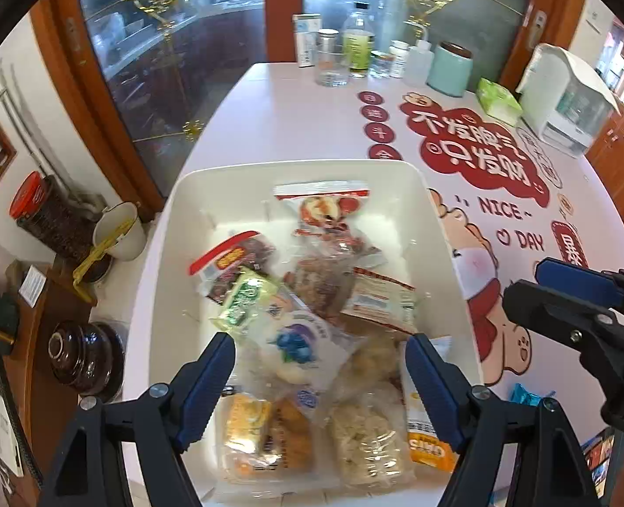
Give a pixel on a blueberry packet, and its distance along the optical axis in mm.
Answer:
[296, 346], 184 mm

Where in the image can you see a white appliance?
(564, 97)

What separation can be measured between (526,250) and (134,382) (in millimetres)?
547

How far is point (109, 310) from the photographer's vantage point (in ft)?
3.213

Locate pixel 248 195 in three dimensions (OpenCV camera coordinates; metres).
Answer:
(-0.068, -0.063, 0.279)

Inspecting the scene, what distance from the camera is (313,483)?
169 mm

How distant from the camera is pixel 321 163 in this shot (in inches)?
9.94

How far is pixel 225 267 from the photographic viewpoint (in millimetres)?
253

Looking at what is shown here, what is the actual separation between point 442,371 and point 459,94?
28.65 inches

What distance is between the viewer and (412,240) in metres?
0.273

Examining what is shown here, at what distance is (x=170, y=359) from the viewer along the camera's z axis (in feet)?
0.604

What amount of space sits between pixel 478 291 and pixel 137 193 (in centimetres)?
134.1

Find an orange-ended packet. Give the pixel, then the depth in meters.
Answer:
(428,446), 0.165 meters

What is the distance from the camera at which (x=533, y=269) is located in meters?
0.299

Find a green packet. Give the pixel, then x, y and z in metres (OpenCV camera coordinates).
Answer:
[243, 298], at (-0.060, 0.039, 0.231)

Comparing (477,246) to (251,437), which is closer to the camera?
(251,437)

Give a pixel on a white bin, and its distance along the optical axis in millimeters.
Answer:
(175,242), 224 millimeters

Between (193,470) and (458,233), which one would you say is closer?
(193,470)

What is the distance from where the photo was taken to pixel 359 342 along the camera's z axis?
0.649ft

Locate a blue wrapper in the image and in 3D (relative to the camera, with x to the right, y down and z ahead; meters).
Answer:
[529, 395], at (0.246, 0.157, 0.197)

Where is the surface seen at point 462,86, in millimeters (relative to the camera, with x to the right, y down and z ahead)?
(381, -436, 517)

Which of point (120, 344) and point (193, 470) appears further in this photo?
point (120, 344)

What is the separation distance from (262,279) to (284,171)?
0.107 meters
